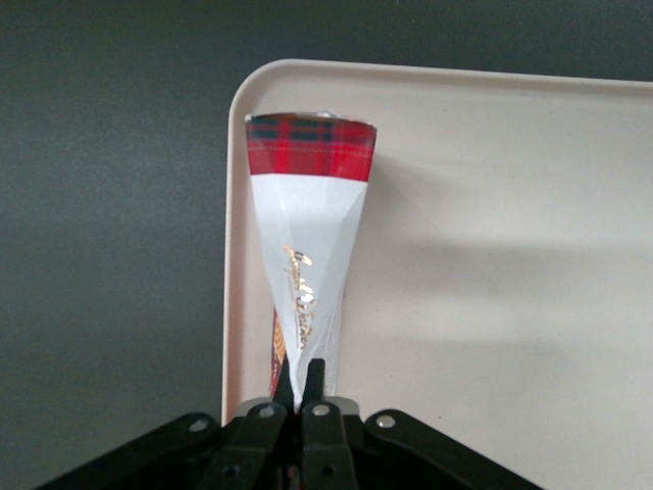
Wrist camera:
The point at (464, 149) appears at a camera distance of 226 millimeters.
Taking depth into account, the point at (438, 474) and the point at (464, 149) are 183 millimeters apart.
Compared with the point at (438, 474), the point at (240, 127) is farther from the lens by 131 millimeters.
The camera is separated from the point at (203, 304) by 238 millimeters.
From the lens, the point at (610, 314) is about 240 millimeters away.
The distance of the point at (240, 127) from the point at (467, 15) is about 140 millimeters.
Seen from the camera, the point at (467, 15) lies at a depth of 218 millimeters.
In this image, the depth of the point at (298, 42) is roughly 219 millimeters.
